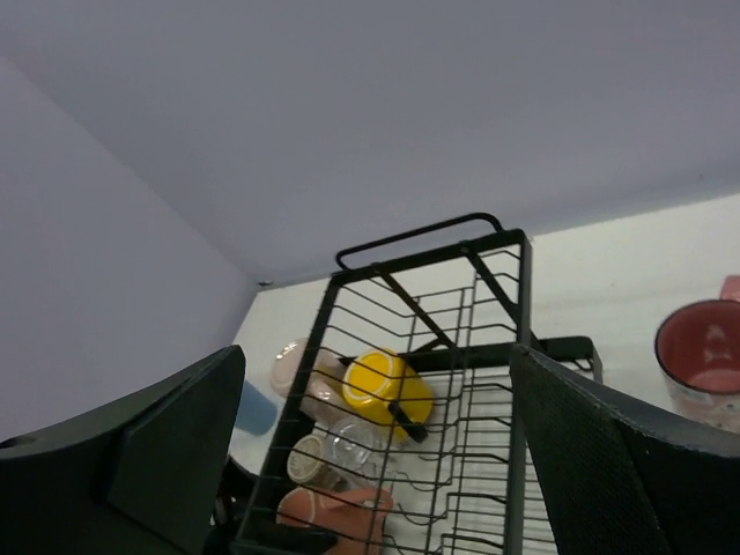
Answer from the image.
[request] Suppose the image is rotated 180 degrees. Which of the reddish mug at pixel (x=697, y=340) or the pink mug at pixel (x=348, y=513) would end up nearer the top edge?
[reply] the pink mug
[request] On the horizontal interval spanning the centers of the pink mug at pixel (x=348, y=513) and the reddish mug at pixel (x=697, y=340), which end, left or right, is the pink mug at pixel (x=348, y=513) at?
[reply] left
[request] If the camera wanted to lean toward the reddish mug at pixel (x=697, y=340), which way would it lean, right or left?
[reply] right
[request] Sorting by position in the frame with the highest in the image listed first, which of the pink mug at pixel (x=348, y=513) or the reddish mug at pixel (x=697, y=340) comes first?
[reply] the reddish mug
